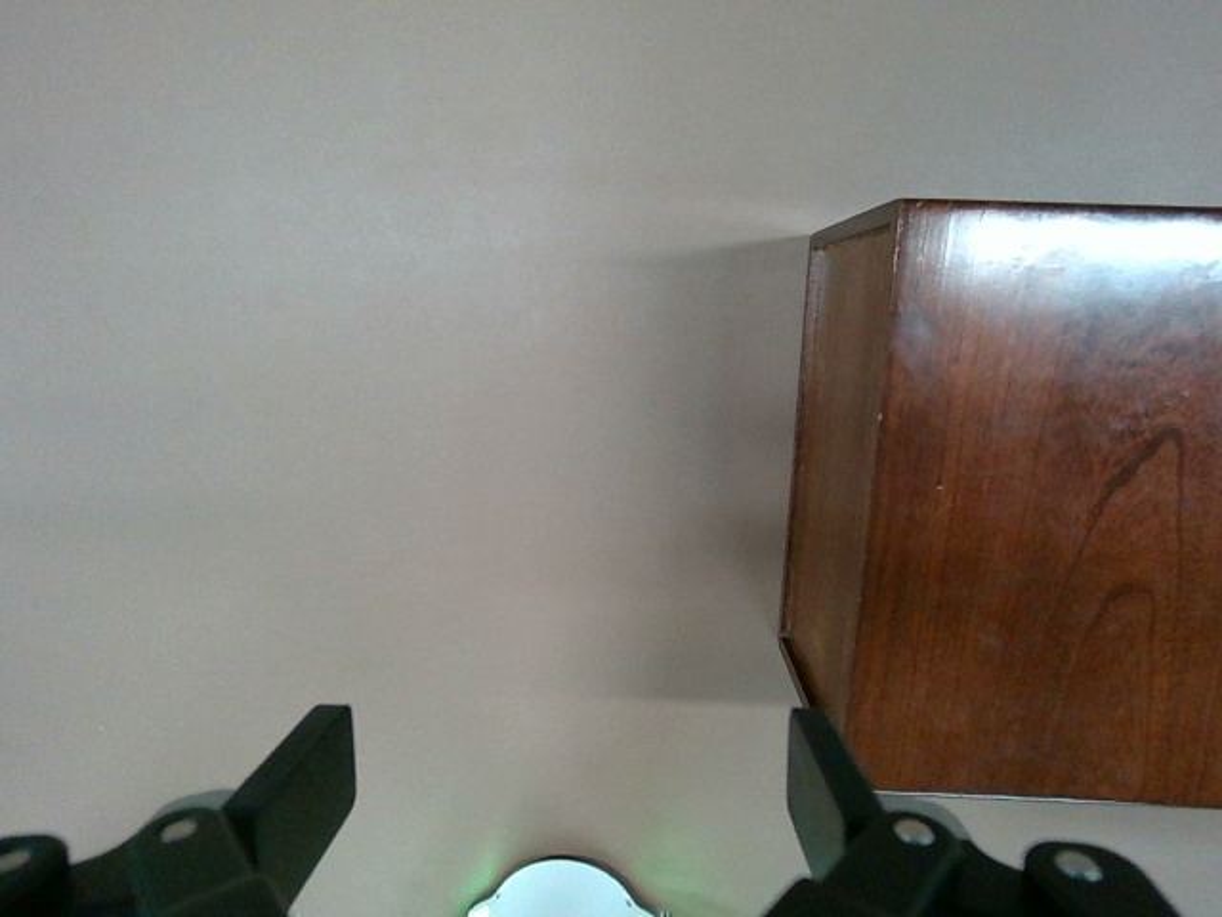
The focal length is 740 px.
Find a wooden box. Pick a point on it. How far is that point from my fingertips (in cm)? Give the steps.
Where the fingertips would meet: pixel (570, 746), depth ≈ 16.4 cm
Wooden box: pixel (1003, 616), depth ≈ 42.1 cm
Ahead = object depth - fingertip depth = 42.1 - 16.4 = 25.7 cm
Right of the fingertips ≈ 23.1 cm
Down from the fingertips ≈ 2.3 cm
Straight-line distance = √(ahead² + right² + down²) = √(25.7² + 23.1² + 2.3²) = 34.6 cm
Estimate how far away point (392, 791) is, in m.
0.702
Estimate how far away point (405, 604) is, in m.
0.662
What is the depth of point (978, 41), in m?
0.550
